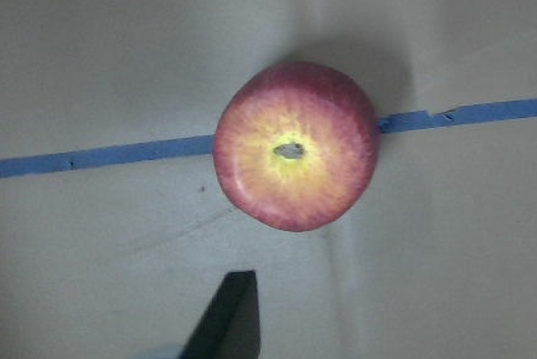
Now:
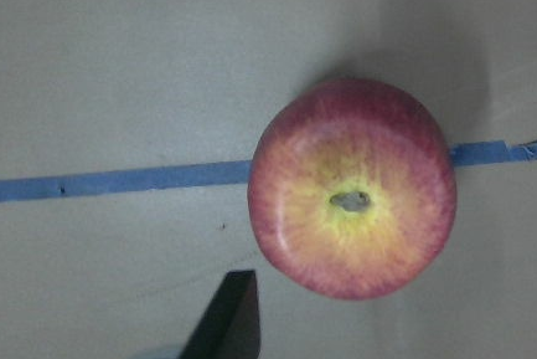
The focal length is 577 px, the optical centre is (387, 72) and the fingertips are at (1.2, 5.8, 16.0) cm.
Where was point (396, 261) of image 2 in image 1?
[326, 195]
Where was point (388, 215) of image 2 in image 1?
[318, 160]
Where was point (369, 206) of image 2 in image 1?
[303, 154]
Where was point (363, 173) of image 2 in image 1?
[297, 128]
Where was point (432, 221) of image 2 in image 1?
[352, 164]
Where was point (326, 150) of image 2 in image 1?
[268, 112]
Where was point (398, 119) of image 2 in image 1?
[324, 88]
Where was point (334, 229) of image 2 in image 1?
[277, 172]
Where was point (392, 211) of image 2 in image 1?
[321, 157]
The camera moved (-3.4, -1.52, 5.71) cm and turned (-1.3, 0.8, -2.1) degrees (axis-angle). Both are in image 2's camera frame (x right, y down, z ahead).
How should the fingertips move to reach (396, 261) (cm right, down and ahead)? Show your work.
In image 1: (326, 195)
Lens distortion: small
Without the rotation = (326, 195) rotated by (1.3, -0.8, 2.1) degrees = (314, 179)
Shift in x = 314 - 396 = -82 px
Pixels from centre = 314 - 387 = -73 px
Depth = (focal length · move right - pixels from centre · move ahead) / shift = (577 · (-3.4) - (-73) · 5.71) / (-82) = (-1961.8 - (-416.83)) / (-82) = -1544.97 / (-82) = 18.8 cm
Right of the camera = (x - centre x) · depth / focal length = (396 - 387) · 18.8 / 577 = 0.3 cm
Down from the camera = (y - centre y) · depth / focal length = (261 - 72) · 18.8 / 577 = 6.2 cm
Offset = (right, down, depth) - fingertips = (0.3, 6.2, 18.8) - (1.2, 5.8, 16.0) = (-0.9, 0.4, 2.8) cm
If I closed now, would that point be between the fingertips? no
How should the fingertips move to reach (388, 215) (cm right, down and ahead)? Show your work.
In image 1: (318, 160)
Lens distortion: small
Without the rotation = (318, 160) rotated by (1.3, -0.8, 2.1) degrees = (307, 144)
Shift in x = 307 - 388 = -81 px
Pixels from centre = 307 - 387 = -80 px
Depth = (focal length · move right - pixels from centre · move ahead) / shift = (577 · (-3.4) - (-80) · 5.71) / (-81) = (-1961.8 - (-456.8)) / (-81) = -1505 / (-81) = 18.6 cm
Right of the camera = (x - centre x) · depth / focal length = (388 - 387) · 18.6 / 577 = 0.0 cm
Down from the camera = (y - centre y) · depth / focal length = (215 - 72) · 18.6 / 577 = 4.6 cm
Offset = (right, down, depth) - fingertips = (0.0, 4.6, 18.6) - (1.2, 5.8, 16.0) = (-1.2, -1.2, 2.6) cm
If I closed now, would that point be between the fingertips? no
